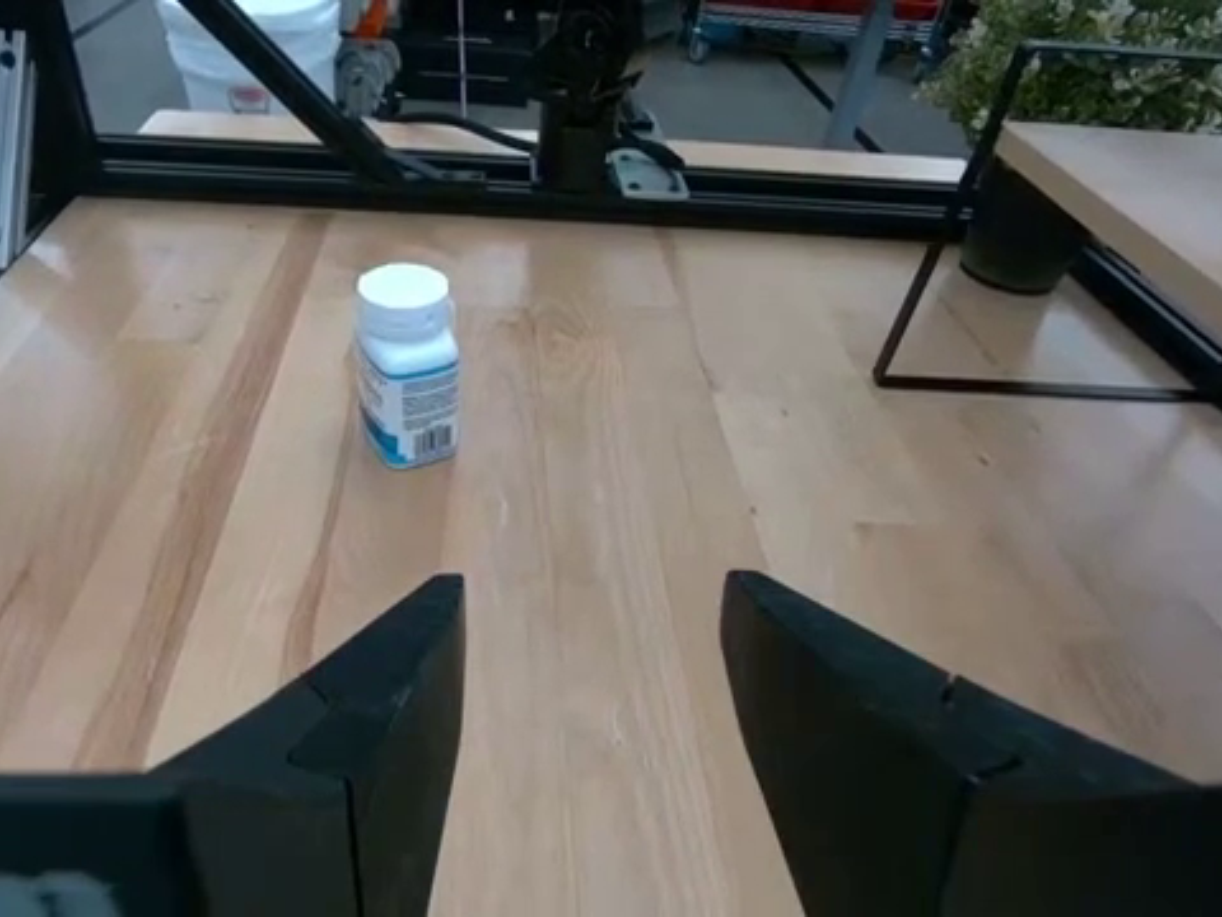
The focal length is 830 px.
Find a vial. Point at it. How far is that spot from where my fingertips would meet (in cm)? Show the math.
Where the fingertips would meet: pixel (593, 604), depth ≈ 10.9 cm
Vial: pixel (403, 309), depth ≈ 34.9 cm
Ahead = object depth − fingertip depth = 34.9 − 10.9 = 24.0 cm
Right of the fingertips ≈ -5.7 cm
Down from the fingertips ≈ -8.4 cm
Total distance = √(ahead² + right² + down²) = √(24.0² + (-5.7)² + (-8.4)²) = 26.1 cm
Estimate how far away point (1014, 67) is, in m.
0.36
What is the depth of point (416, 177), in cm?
58.8
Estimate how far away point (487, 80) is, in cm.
317.6
